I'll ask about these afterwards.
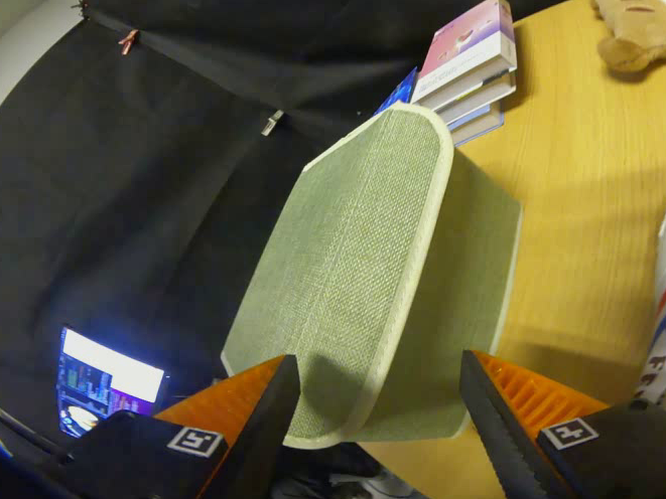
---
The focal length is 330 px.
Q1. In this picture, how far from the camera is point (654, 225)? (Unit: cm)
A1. 16.0

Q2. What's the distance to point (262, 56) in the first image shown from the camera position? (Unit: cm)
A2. 88.1

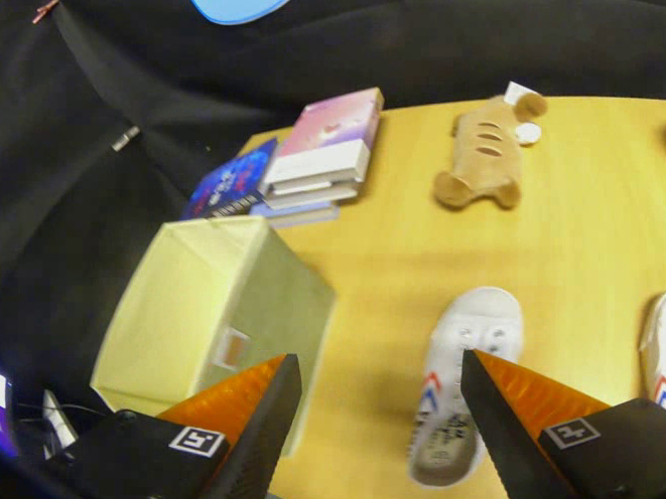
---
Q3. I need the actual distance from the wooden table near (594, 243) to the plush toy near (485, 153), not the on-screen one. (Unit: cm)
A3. 19.7

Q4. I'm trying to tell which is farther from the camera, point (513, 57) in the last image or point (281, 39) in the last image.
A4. point (281, 39) in the last image

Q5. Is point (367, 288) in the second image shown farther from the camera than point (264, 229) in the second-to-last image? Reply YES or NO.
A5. NO.

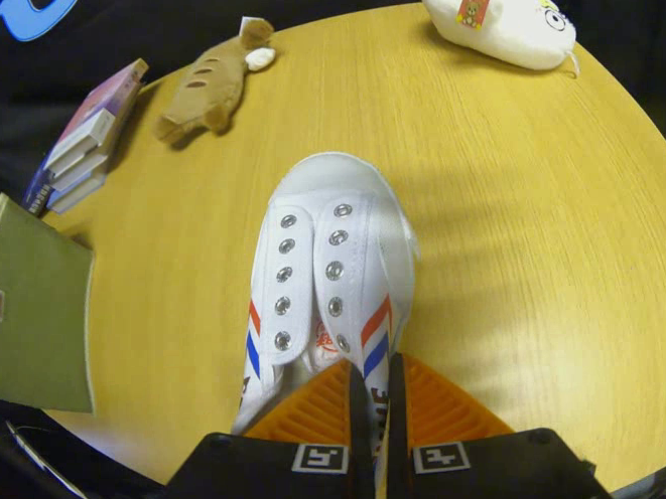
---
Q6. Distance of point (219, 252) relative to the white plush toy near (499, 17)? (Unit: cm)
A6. 37.6

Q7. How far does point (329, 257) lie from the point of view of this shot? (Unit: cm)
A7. 15.6

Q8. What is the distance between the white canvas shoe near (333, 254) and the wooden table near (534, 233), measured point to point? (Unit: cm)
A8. 16.0

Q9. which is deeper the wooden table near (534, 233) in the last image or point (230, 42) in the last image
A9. point (230, 42) in the last image

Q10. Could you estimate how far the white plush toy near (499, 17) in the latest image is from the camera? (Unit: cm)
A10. 20.3

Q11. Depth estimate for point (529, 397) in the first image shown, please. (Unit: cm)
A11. 9.2

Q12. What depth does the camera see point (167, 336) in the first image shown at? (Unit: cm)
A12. 95.8

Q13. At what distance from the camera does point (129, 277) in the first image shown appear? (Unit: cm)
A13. 91.4

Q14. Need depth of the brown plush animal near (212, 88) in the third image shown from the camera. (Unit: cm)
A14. 36.7

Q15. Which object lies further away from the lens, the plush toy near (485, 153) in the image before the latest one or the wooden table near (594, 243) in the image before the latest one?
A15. plush toy

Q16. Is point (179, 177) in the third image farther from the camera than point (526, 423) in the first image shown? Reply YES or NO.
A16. YES.

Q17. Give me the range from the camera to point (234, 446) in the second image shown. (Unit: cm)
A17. 7.7

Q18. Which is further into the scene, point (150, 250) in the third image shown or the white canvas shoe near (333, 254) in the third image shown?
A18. point (150, 250) in the third image shown

